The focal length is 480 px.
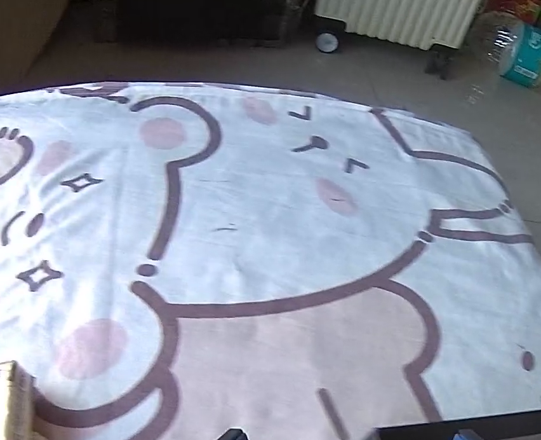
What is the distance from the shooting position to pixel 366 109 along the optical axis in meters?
0.510

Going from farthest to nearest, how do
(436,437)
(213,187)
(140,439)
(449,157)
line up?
(449,157)
(213,187)
(140,439)
(436,437)

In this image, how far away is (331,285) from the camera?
343 mm

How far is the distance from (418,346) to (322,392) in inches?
3.21

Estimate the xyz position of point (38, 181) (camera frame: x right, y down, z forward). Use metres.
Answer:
(-0.208, -0.044, 0.389)

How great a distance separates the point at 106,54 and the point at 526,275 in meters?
0.880

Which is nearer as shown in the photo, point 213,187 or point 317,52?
point 213,187

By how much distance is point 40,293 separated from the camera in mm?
308

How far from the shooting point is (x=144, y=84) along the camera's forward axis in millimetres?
493

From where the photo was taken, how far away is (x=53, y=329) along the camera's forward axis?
289mm

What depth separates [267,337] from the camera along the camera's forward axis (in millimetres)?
304

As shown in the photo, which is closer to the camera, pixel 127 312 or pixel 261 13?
pixel 127 312

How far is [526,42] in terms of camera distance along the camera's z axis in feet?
3.471

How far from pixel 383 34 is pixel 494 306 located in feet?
2.752

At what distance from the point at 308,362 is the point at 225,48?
2.751 ft

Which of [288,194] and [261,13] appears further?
[261,13]

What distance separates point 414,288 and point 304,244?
9.3cm

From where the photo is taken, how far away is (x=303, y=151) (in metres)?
0.458

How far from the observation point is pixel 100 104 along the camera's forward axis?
1.531ft

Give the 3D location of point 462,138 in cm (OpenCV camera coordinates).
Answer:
(22.0, -10.4, 52.4)

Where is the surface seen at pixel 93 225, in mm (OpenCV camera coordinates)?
(-140, -1, 358)

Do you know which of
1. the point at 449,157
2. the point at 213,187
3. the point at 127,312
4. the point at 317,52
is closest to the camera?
the point at 127,312

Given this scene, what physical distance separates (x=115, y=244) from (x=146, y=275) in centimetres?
4.0
